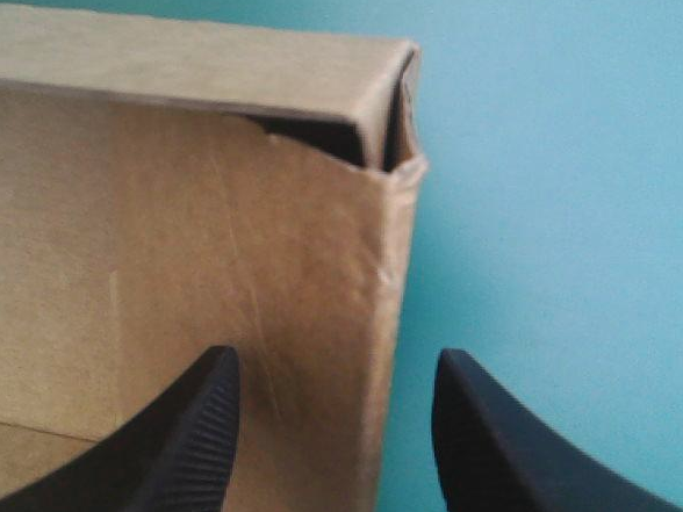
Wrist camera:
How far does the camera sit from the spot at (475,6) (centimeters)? 22.7 cm.
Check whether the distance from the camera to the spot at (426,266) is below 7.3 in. No.
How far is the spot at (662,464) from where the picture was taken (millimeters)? 234 mm.
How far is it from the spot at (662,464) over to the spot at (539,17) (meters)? 0.183 m.
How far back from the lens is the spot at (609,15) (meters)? 0.222 m.
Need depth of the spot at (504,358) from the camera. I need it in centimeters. 23.8 cm.
